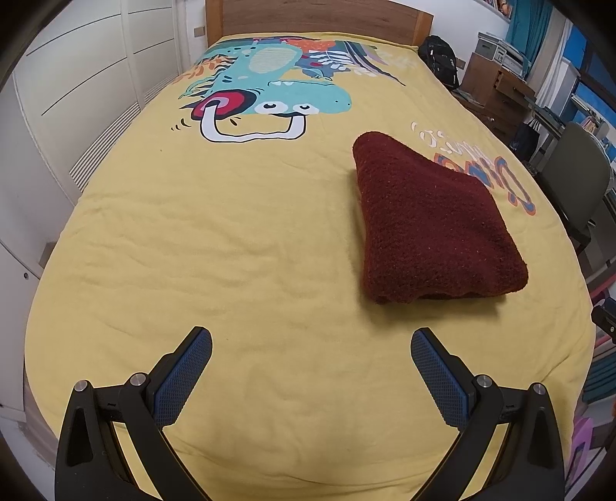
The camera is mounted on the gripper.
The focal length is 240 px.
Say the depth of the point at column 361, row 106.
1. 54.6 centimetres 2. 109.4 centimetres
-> 1
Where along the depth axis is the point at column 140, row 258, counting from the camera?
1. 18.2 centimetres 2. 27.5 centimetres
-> 2
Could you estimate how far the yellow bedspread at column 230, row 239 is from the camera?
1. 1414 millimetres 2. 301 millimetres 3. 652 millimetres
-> 2
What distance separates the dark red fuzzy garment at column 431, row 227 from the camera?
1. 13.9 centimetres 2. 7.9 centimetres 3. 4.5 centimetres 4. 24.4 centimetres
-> 4
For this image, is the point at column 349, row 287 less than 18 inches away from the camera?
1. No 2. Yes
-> 2
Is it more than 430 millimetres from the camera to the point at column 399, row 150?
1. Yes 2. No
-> 2
